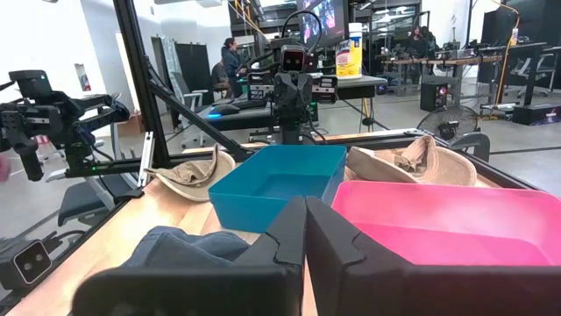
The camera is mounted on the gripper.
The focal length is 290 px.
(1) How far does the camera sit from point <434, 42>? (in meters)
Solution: 4.96 m
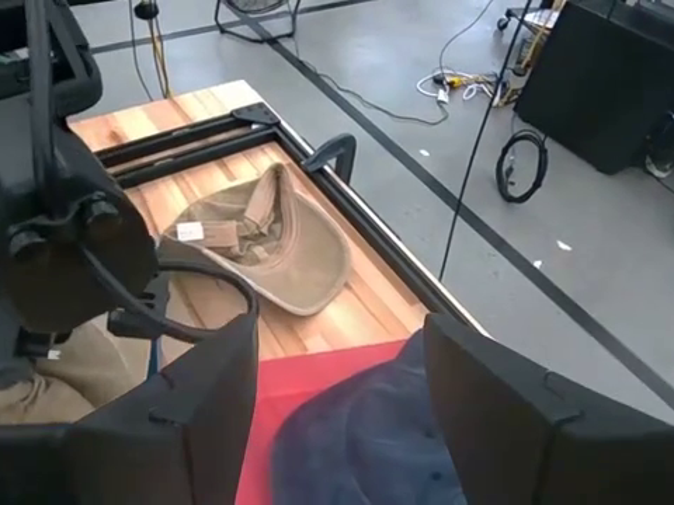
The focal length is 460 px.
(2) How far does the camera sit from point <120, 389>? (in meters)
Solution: 0.37 m
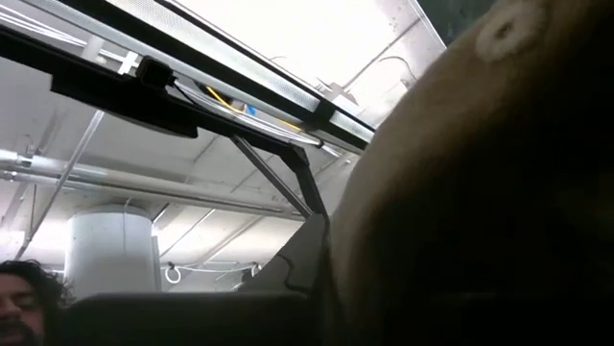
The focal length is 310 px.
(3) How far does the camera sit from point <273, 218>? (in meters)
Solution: 3.89 m
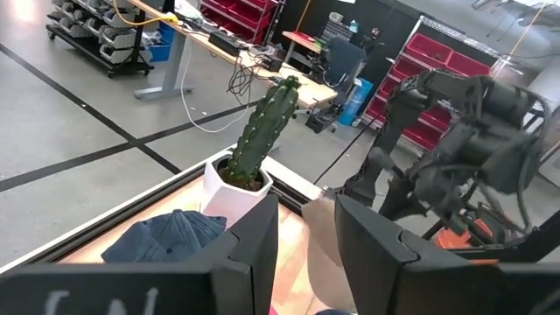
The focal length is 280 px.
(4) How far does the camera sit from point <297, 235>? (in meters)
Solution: 0.73 m
